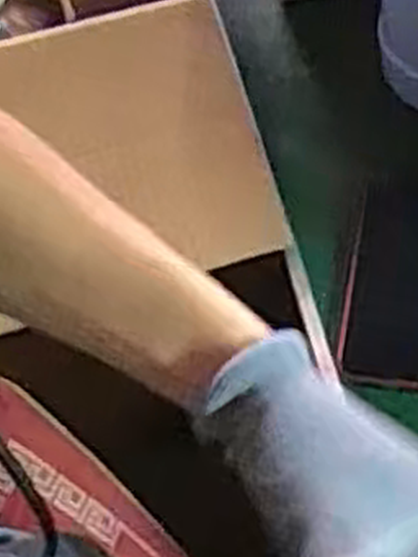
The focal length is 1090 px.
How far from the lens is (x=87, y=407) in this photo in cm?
89.4

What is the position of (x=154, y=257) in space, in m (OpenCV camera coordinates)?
(-0.022, -0.009, 0.451)

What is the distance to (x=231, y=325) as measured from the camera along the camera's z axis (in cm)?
43.4

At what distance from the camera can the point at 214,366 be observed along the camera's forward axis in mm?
435

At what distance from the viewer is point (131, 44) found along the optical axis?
2.571ft

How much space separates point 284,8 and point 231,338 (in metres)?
0.487

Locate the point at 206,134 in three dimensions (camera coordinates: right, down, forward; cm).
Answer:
(-0.2, -9.8, 74.3)

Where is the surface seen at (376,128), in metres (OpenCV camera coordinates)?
(0.123, -0.110, 0.791)

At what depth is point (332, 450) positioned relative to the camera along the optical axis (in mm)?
412

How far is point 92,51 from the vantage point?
0.782 meters

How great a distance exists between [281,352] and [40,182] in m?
0.126

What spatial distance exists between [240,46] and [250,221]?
19.2cm

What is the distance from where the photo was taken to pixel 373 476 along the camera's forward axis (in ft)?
1.341

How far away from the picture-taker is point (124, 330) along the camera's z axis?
0.448 metres

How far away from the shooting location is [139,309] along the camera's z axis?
1.460 feet
